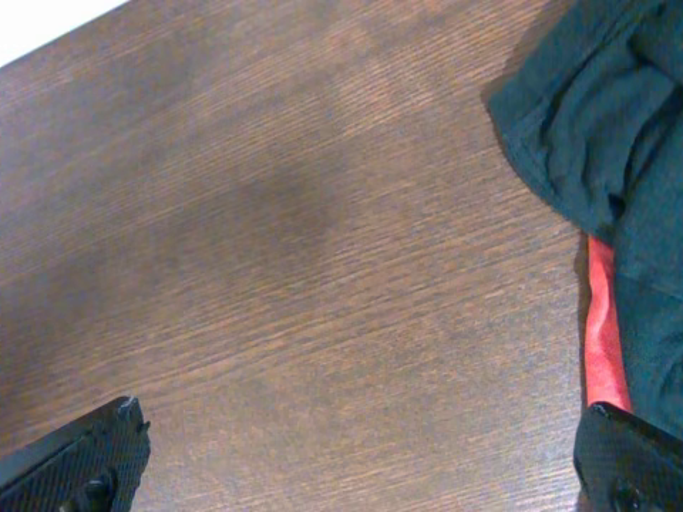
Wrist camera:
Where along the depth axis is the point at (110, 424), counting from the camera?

I'd say 0.084 metres.

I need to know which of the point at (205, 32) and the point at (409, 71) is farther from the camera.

The farther one is the point at (205, 32).

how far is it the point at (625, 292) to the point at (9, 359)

Somewhere around 0.355 metres.

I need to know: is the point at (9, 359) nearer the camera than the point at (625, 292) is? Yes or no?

No.

